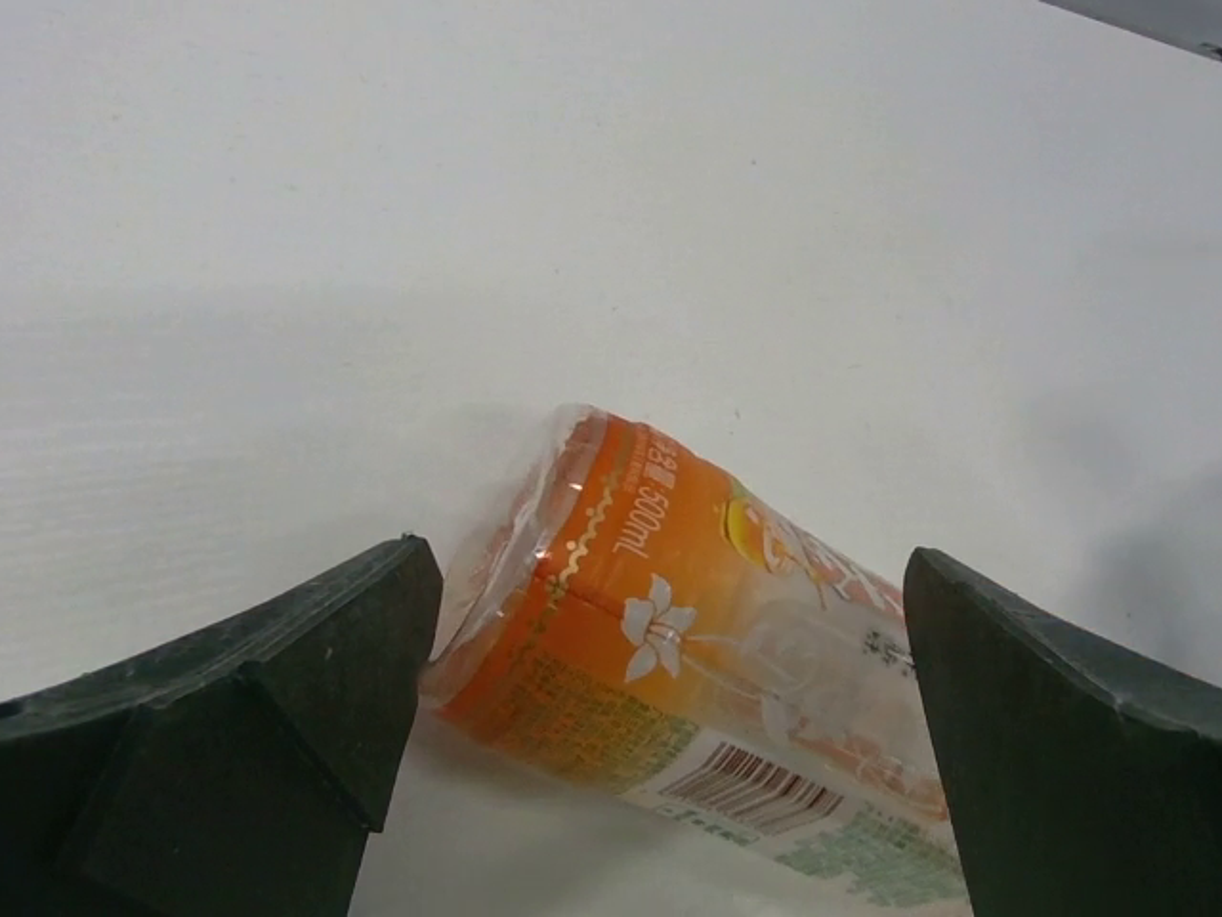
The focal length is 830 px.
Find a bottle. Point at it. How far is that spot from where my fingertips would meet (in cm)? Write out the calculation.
Where the fingertips would meet: pixel (672, 560), depth ≈ 14.9 cm
Bottle: pixel (673, 660), depth ≈ 15.3 cm
Forward = object depth - fingertip depth = 15.3 - 14.9 = 0.4 cm
Right of the fingertips ≈ 0.0 cm
Down from the fingertips ≈ 1.9 cm
Total distance = √(forward² + right² + down²) = √(0.4² + 0.0² + 1.9²) = 1.9 cm
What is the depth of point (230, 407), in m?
0.174
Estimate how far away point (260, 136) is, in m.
0.200
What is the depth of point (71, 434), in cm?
15.8
